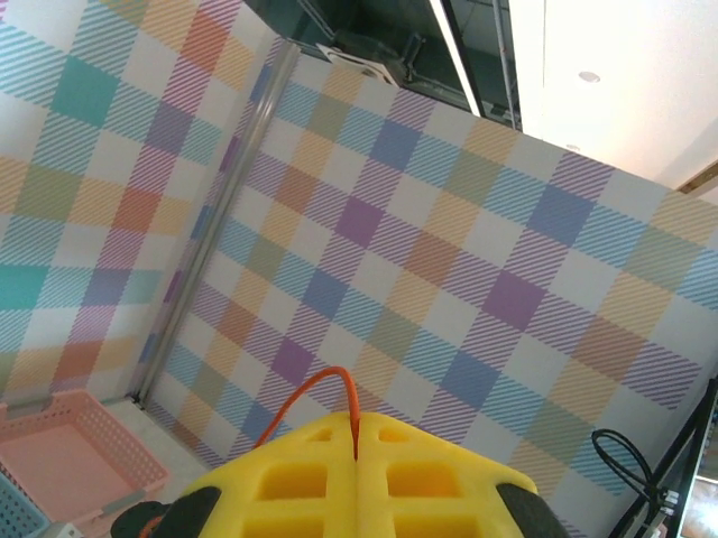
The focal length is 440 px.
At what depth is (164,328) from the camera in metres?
1.10

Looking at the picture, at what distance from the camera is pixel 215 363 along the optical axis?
3.535ft

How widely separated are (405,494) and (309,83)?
1.04 m

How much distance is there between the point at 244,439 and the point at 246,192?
58.9cm

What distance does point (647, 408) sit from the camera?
2.415 feet

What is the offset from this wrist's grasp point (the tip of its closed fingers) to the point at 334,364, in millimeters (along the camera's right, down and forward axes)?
(-39, 170, 865)

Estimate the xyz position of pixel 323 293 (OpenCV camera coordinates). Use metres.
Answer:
(-0.063, 0.050, 0.972)

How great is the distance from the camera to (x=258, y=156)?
1043 mm

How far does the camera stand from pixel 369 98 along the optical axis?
0.94 m

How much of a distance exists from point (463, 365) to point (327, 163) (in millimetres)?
517

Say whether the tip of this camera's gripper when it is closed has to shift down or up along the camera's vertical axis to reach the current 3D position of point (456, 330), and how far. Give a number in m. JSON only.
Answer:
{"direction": "down", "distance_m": 0.081}

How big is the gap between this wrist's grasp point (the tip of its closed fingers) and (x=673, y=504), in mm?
670

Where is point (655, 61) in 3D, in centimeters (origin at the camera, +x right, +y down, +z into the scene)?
(160.9, -111.3, 231.4)

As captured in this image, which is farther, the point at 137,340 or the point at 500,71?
the point at 500,71

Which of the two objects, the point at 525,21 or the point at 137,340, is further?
the point at 525,21

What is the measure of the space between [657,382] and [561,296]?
205mm

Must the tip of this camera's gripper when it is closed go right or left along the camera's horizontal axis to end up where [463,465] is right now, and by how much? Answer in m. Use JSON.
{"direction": "right", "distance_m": 0.017}

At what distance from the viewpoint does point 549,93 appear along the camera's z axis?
312.4 centimetres

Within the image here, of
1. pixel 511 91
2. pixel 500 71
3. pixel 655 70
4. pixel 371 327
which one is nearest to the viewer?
pixel 371 327

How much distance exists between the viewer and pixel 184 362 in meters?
1.11

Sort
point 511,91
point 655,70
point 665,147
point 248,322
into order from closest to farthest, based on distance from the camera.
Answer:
1. point 248,322
2. point 655,70
3. point 665,147
4. point 511,91

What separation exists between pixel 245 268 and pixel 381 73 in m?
4.37

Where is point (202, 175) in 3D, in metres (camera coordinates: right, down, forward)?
(-0.336, -0.213, 0.984)

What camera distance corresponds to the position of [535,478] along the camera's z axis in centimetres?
79.8

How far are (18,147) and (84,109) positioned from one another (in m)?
0.11

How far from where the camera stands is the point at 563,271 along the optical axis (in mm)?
790

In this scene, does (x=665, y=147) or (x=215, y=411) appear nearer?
(x=215, y=411)
